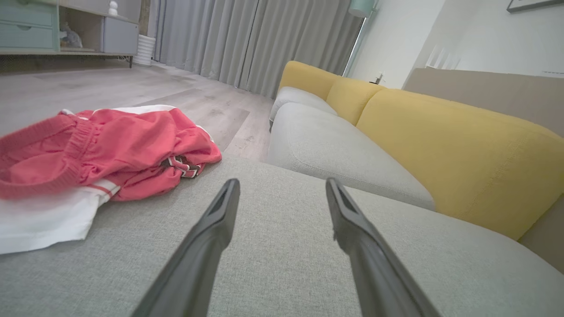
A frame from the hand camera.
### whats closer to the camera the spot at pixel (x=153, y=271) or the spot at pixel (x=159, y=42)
The spot at pixel (x=153, y=271).

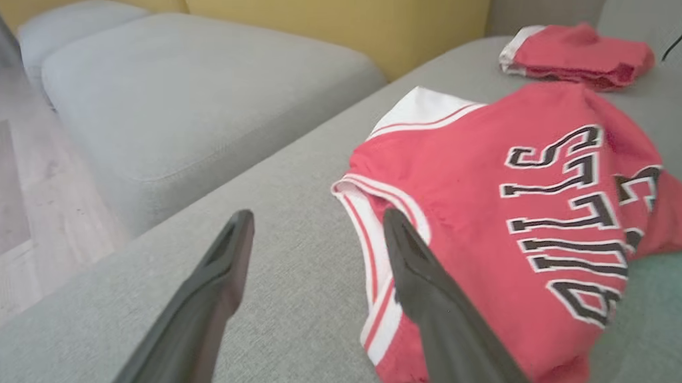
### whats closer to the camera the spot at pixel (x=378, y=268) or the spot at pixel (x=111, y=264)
The spot at pixel (x=378, y=268).

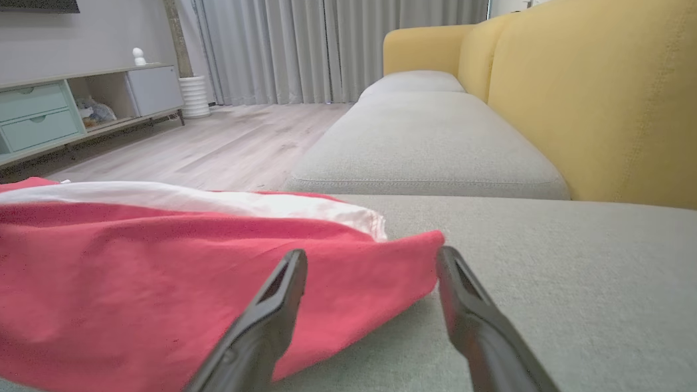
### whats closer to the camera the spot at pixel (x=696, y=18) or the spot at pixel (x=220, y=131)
The spot at pixel (x=696, y=18).

